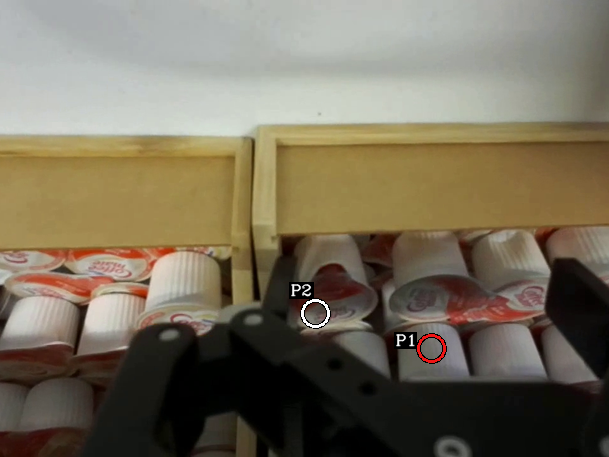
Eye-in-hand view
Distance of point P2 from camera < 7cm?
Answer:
no
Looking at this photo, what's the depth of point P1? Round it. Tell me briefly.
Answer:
Roughly 19cm.
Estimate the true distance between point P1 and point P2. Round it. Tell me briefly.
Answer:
Approximately 5cm.
